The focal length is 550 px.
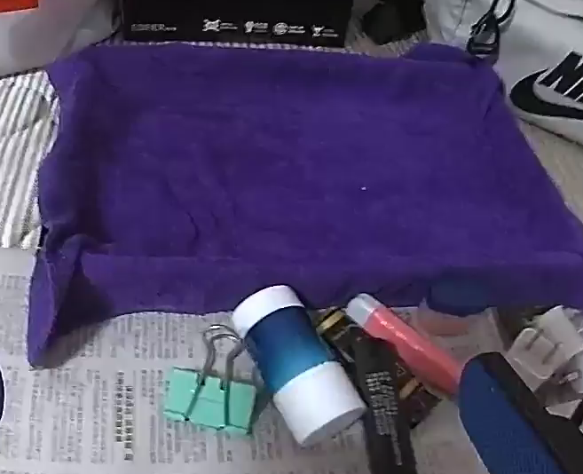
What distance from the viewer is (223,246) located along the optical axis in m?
0.316

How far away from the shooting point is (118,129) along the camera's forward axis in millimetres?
362

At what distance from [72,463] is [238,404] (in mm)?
84

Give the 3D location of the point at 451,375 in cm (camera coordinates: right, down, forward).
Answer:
(8.5, 7.4, 27.4)

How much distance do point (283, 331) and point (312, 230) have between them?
0.313 ft

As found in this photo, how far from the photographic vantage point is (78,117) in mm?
332

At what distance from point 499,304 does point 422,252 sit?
0.195 feet

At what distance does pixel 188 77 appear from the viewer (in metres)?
0.397

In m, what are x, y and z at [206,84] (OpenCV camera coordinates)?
(-0.064, -0.116, 0.401)

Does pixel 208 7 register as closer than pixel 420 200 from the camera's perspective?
No

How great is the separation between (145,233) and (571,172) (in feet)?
1.166

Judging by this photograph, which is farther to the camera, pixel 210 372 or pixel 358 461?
pixel 210 372

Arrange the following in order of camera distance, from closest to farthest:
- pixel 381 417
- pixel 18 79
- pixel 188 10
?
pixel 381 417 < pixel 18 79 < pixel 188 10

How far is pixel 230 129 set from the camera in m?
0.387

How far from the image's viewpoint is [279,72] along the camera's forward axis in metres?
0.410

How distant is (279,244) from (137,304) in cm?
9.3

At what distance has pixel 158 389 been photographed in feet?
0.852

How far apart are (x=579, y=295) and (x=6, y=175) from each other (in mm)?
391

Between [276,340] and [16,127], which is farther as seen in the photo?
[16,127]

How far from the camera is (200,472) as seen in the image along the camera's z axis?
9.22 inches

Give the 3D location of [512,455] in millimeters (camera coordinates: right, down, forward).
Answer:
(41, 40, 88)

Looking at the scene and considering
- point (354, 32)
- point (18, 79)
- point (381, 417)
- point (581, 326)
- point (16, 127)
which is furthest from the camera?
point (354, 32)

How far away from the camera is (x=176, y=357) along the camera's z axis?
0.894 feet
